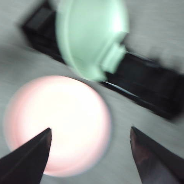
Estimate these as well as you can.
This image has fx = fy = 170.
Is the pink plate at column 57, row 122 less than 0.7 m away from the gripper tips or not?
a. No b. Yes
b
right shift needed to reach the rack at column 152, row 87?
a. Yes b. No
a
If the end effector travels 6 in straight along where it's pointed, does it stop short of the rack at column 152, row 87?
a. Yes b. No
a
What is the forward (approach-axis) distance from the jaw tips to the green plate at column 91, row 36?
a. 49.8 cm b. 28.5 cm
b
